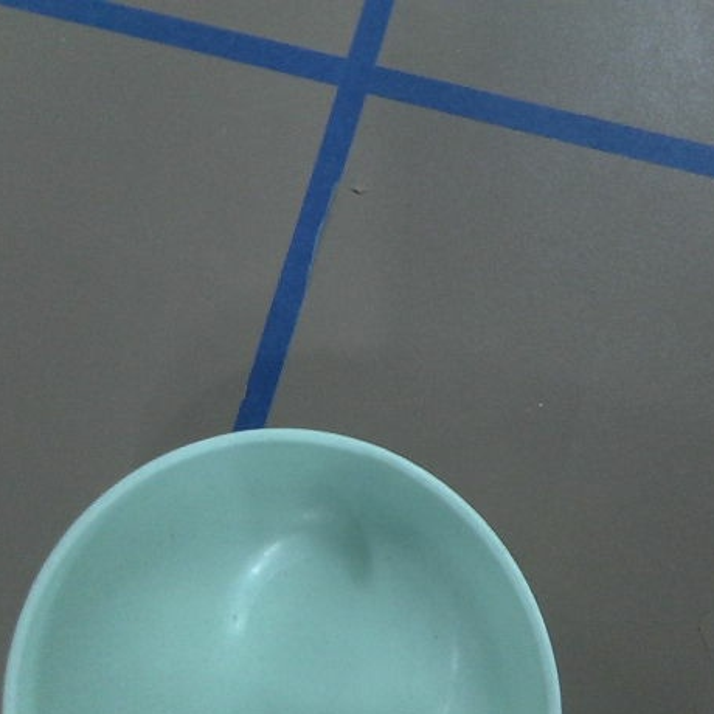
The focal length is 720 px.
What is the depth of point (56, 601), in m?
0.178
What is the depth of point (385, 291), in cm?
23.6
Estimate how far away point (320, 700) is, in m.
0.219
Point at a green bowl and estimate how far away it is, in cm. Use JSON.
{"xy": [273, 585], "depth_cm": 22.3}
